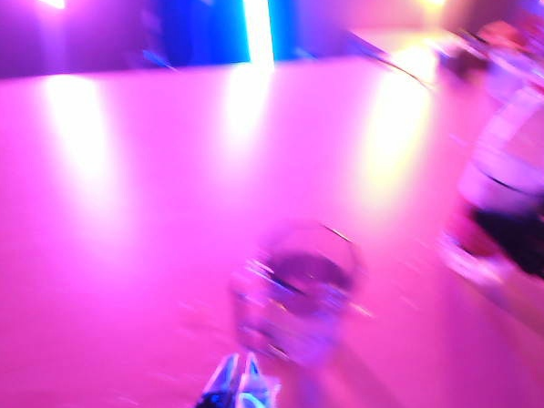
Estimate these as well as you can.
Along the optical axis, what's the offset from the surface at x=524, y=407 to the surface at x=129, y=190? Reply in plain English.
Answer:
Compared with the surface at x=524, y=407, the surface at x=129, y=190 is farther from the lens by 193 mm.
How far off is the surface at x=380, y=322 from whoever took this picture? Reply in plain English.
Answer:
The image puts the surface at x=380, y=322 at a depth of 413 mm.
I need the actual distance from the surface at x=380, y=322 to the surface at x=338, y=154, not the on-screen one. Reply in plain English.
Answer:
The surface at x=380, y=322 and the surface at x=338, y=154 sit about 326 mm from each other.
